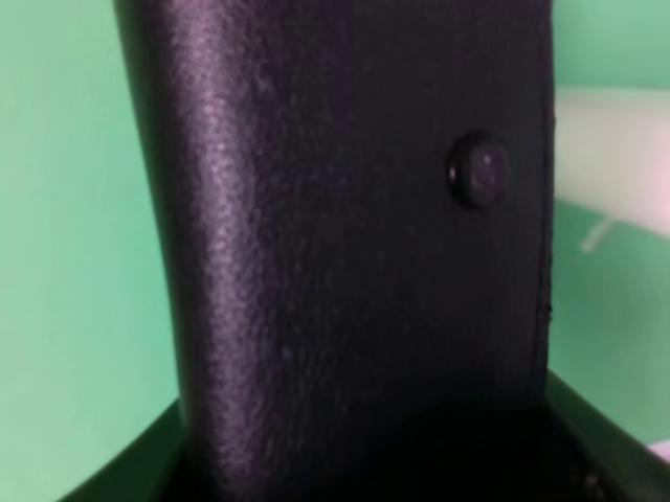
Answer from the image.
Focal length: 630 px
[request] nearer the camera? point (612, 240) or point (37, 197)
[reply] point (37, 197)
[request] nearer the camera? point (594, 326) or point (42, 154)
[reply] point (42, 154)
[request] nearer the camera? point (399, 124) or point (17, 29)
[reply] point (399, 124)
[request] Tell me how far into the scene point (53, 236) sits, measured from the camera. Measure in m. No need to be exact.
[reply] 0.31
